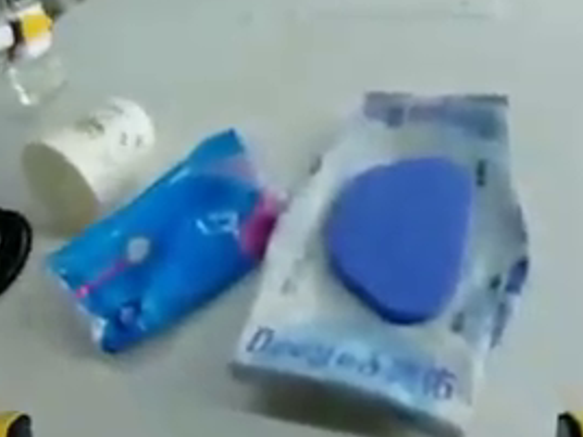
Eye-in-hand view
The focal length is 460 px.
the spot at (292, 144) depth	31.7 cm
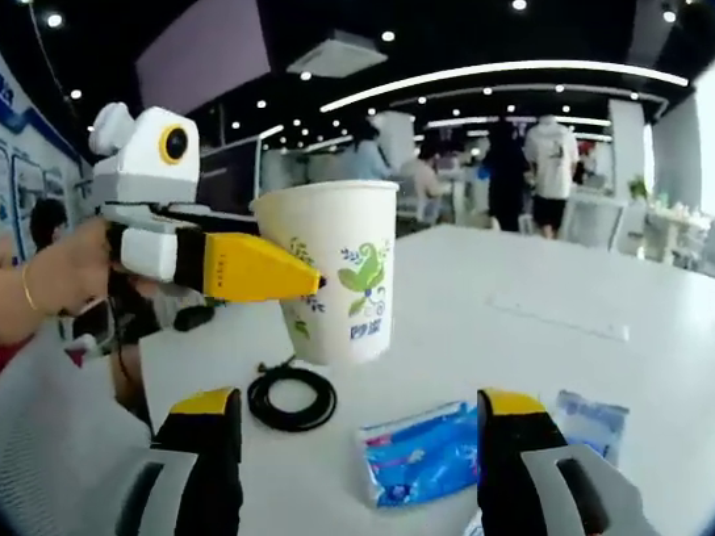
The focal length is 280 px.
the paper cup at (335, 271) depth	11.3 cm
